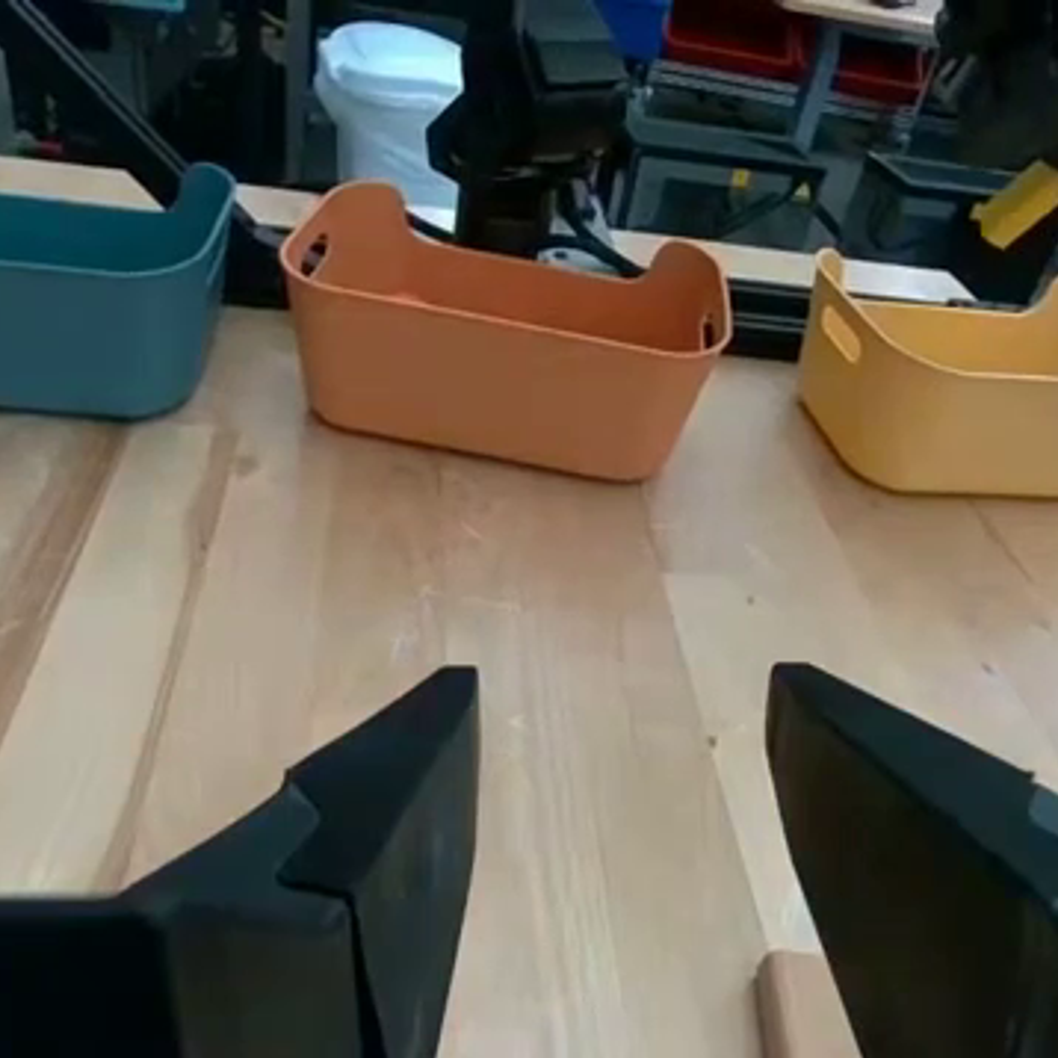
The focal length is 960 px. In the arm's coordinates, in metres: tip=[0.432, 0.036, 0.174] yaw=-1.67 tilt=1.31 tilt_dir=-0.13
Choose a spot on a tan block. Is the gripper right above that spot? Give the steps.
Tan block: at (799, 1015)
Spot straight below the gripper: below the image
Gap right in the image ~ 0.079 m
Gap up in the image ~ 0.055 m
Image right, in the arm's axes = (cos(yaw), sin(yaw)) = (cos(-1.67), sin(-1.67)) = (-0.099, -0.995)
Image up, in the arm's axes = (-sin(yaw), cos(yaw)) = (0.995, -0.099)
Move = gap right * image right + gap up * image up = 0.079 * (-0.099, -0.995) + 0.055 * (0.995, -0.099) = (0.047, -0.084) m
New position = tip + move = (0.432, 0.036) + (0.047, -0.084) = (0.479, -0.048) m
Length of the move = sqrt(0.047**2 + (-0.084)**2) = 0.096 m
Lined up (within 0.02 m)? 0.096 >= 0.02, so no
